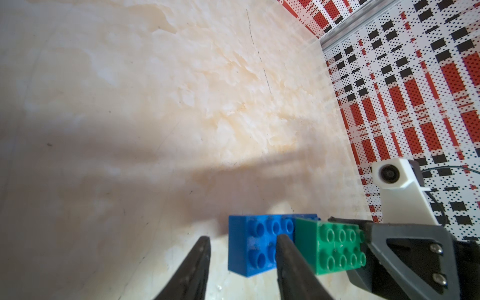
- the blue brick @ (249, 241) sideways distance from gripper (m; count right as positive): 0.004
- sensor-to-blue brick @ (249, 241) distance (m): 0.102
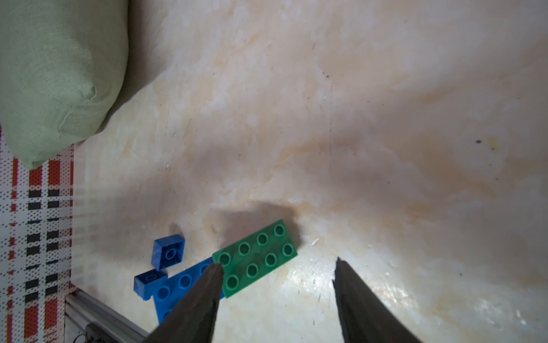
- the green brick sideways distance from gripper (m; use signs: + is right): -0.017
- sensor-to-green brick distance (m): 0.155
